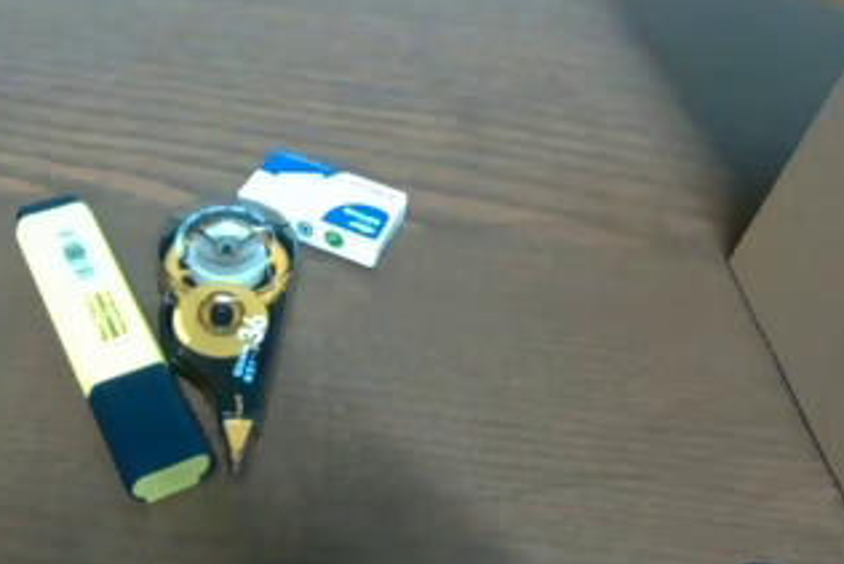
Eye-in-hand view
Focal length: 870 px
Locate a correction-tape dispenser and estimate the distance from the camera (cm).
(223, 290), 27.3 cm
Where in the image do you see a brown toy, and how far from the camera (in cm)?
No brown toy visible
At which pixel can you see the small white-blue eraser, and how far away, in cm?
(321, 209), 30.1 cm
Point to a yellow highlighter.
(108, 343)
